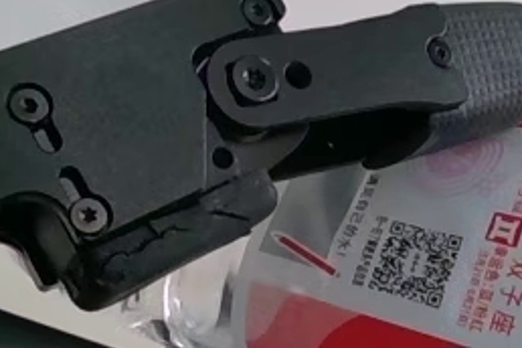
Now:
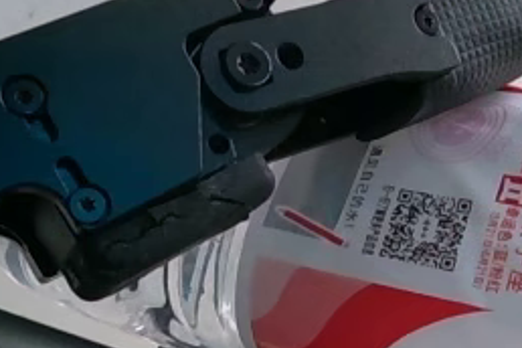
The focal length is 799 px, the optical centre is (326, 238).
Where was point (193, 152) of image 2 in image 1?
moved
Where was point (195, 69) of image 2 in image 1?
moved
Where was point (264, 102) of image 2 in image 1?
moved
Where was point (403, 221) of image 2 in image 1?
moved
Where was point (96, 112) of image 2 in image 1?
moved
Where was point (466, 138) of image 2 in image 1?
moved
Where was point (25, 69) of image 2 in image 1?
on the gripper
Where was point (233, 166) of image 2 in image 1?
moved
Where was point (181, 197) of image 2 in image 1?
on the gripper
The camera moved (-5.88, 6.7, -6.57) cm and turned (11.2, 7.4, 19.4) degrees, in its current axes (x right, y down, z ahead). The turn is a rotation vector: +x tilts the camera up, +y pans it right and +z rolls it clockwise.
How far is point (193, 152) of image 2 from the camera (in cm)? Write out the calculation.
Match in image 1: it moved, so can't triangulate
Depth by eye ~ 8.1 cm
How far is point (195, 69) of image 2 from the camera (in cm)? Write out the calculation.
Match in image 1: it moved, so can't triangulate
Depth by eye ~ 8.3 cm
